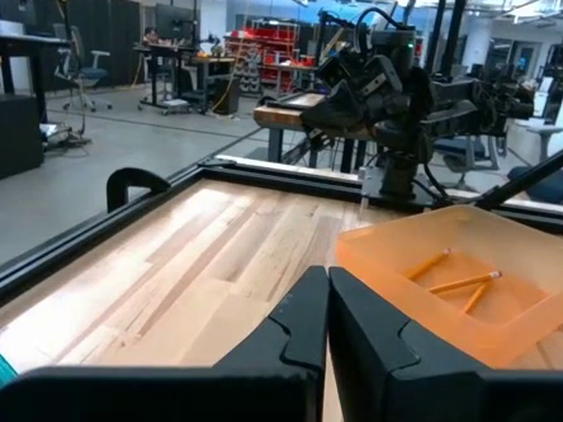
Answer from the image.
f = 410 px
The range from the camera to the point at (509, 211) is 0.71 metres.
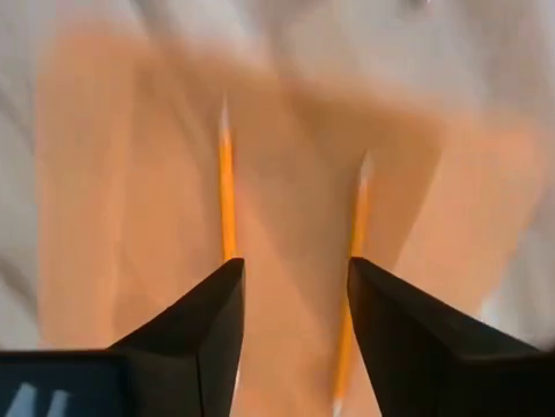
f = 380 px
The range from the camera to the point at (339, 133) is 0.20 metres.
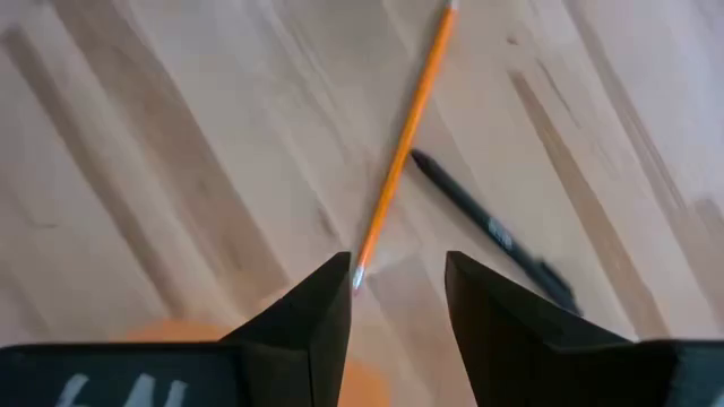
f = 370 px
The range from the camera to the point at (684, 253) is 0.21 metres.
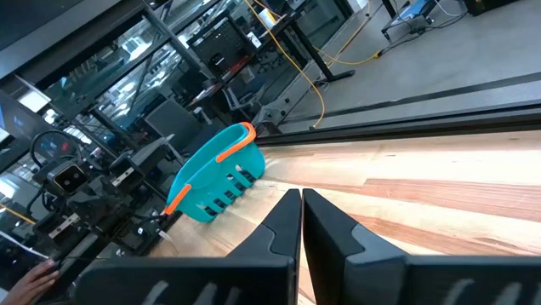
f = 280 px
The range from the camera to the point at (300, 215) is 0.08 metres.
